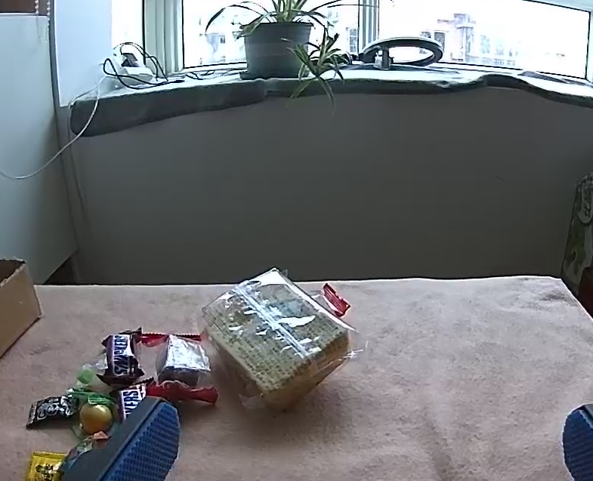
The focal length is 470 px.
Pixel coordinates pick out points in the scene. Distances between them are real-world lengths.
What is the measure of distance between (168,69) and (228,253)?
36.31 inches

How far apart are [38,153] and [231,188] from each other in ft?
1.35

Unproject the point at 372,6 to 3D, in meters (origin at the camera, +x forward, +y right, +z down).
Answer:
(1.450, 0.236, -0.813)

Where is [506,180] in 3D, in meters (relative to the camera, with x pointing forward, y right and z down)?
(0.880, 0.426, -0.130)

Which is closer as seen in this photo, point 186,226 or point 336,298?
point 336,298

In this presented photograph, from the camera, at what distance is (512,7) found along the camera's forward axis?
4.653ft

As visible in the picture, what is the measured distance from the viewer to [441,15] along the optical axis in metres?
1.46

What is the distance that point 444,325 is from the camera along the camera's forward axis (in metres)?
0.41

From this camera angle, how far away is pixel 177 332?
1.409 ft

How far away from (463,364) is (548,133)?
0.69 m

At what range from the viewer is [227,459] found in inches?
11.21

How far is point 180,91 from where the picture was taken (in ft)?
2.79

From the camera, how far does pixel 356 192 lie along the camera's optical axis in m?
0.91

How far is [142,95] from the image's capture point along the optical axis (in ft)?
2.80

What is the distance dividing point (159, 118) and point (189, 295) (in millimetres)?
501

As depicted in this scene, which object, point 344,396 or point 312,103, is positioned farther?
point 312,103

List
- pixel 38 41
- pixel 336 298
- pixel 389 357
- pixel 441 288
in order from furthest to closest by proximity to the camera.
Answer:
pixel 38 41 → pixel 441 288 → pixel 336 298 → pixel 389 357

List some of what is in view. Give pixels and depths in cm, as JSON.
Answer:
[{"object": "yellow candy", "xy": [46, 469], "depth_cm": 26.0}, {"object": "potted plant", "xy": [279, 37], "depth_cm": 85.7}, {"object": "pink cloth", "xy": [441, 475], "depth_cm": 25.3}]
